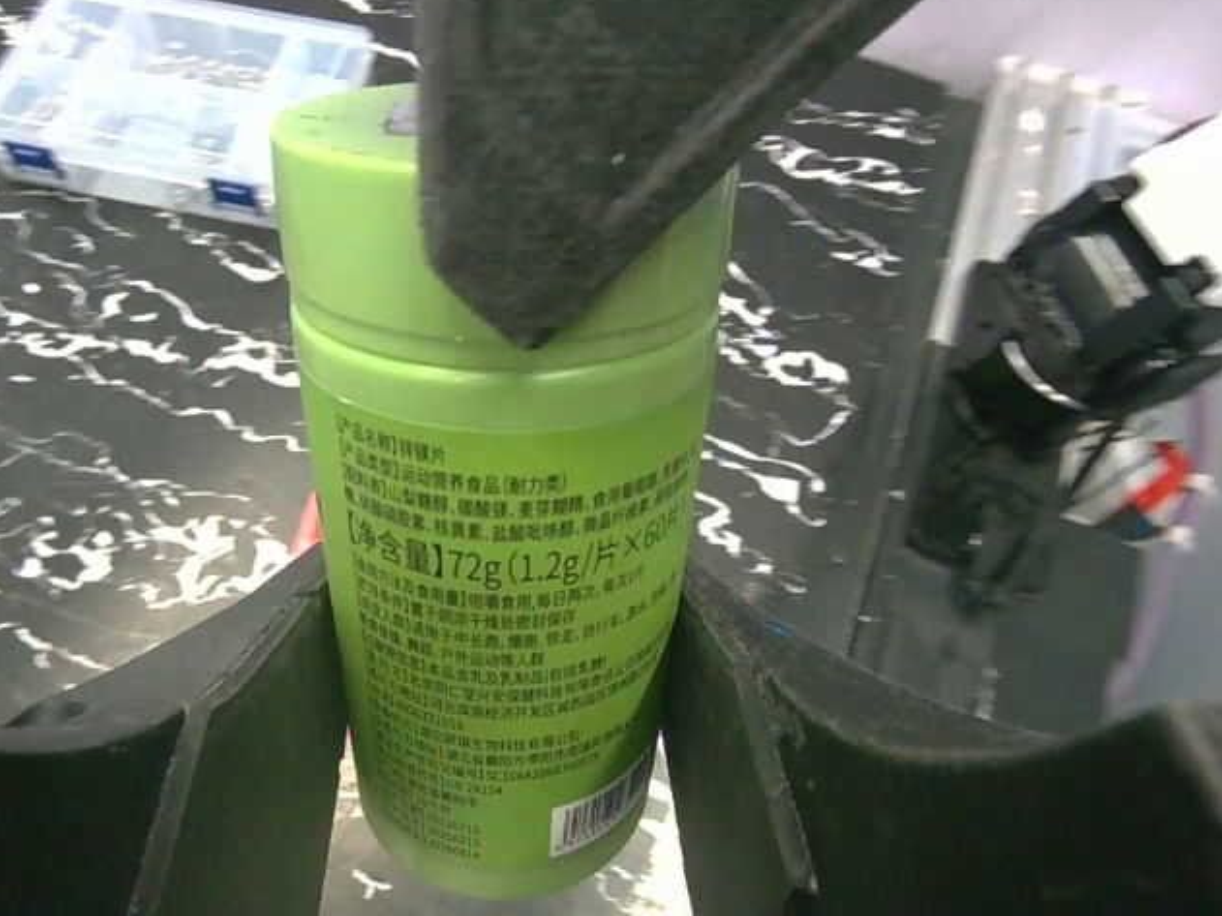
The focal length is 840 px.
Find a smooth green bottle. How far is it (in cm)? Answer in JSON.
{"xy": [504, 490], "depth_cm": 8.7}
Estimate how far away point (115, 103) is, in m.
0.478
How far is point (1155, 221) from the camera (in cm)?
32.0
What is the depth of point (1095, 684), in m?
0.395
